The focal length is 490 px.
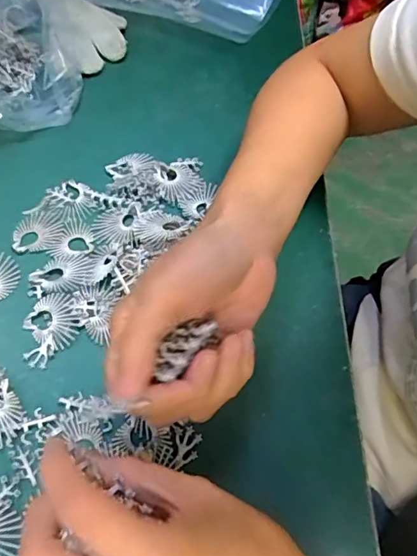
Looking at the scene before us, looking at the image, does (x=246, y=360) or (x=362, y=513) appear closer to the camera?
(x=246, y=360)

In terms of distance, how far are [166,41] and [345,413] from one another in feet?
1.449

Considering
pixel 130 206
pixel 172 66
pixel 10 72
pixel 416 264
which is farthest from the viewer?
pixel 172 66

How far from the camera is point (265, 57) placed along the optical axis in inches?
21.46

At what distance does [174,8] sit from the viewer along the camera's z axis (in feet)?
1.896

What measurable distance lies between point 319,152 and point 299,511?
241 millimetres

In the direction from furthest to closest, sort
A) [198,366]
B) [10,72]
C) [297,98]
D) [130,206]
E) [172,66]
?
[172,66]
[10,72]
[130,206]
[297,98]
[198,366]

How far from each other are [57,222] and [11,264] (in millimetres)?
54

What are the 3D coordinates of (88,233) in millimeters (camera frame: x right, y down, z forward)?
(-100, -38, 403)

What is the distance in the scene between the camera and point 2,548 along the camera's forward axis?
0.940 feet

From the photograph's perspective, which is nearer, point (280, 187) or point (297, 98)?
point (280, 187)

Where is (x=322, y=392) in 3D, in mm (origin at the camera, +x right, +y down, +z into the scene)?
(79, 80, 346)

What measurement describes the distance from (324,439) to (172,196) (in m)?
0.230

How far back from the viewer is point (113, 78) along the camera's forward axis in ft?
1.689

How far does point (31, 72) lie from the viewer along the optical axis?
1.640 feet

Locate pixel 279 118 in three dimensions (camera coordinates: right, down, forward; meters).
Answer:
(0.049, -0.111, 0.336)

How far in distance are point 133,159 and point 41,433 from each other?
0.249 meters

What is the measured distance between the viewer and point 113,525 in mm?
170

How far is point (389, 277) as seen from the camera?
1.491ft

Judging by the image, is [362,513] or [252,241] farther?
[362,513]

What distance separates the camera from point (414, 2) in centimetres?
30.6

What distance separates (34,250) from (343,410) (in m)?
0.265

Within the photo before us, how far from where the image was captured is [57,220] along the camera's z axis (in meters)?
0.410
